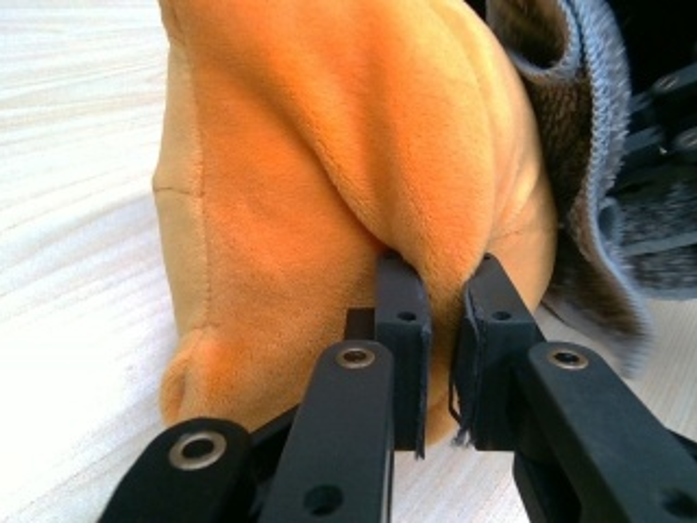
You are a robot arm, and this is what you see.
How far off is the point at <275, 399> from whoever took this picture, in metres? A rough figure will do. 0.10 metres.
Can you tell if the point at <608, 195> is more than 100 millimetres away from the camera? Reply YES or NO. YES.
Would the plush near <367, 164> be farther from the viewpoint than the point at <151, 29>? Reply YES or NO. NO.
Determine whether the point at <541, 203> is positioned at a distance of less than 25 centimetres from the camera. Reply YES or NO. YES.
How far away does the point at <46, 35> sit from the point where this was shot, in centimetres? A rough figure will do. 25 centimetres.
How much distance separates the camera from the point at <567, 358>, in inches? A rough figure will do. 3 inches.
